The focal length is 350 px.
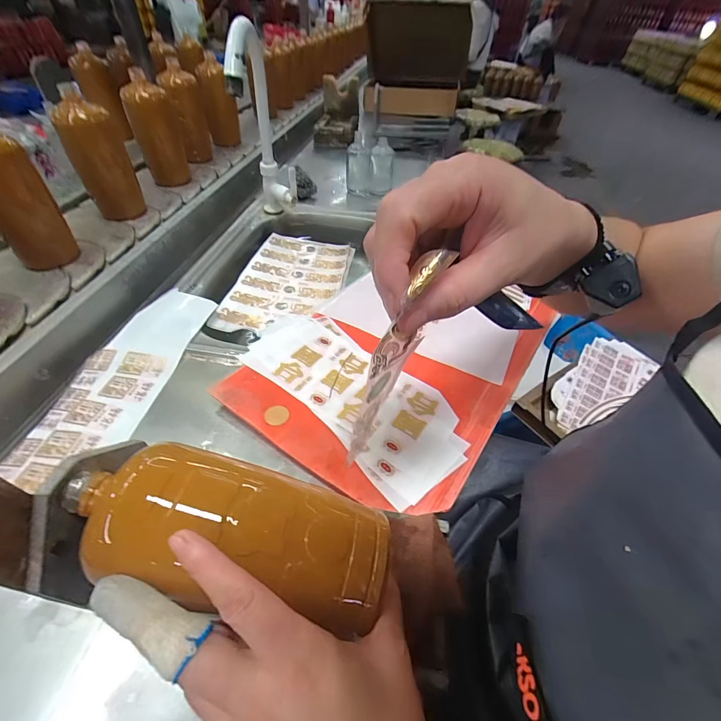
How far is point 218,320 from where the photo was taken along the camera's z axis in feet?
1.74

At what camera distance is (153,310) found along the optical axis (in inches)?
20.00

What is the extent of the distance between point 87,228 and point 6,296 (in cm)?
19.6

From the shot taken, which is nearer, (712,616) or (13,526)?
(712,616)

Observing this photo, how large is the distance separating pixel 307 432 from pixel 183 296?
31.9 cm

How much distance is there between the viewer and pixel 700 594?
138 millimetres

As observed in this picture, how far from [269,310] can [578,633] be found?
1.687 feet

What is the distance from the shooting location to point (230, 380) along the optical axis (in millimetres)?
394

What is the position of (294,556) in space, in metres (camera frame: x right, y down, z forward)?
(-0.036, 0.106, 0.186)

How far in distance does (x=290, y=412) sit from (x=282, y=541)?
0.19 m

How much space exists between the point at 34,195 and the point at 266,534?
58.2 cm

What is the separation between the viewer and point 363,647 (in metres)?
0.18

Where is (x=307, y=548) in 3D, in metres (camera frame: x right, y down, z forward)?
(-0.030, 0.104, 0.191)

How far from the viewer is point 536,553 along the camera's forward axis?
0.20m

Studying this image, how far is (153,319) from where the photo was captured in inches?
19.53

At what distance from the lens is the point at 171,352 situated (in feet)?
1.47

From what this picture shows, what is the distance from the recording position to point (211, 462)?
222 millimetres

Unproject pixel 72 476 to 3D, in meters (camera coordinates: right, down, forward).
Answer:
(-0.172, 0.069, 0.206)

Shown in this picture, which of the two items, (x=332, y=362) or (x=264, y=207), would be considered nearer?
(x=332, y=362)

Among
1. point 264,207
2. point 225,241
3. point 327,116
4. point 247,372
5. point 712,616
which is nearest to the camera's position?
point 712,616

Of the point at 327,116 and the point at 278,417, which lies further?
the point at 327,116

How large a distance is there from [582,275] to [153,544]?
322 millimetres

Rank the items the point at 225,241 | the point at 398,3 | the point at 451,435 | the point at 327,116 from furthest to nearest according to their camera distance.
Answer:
the point at 398,3 > the point at 327,116 > the point at 225,241 > the point at 451,435
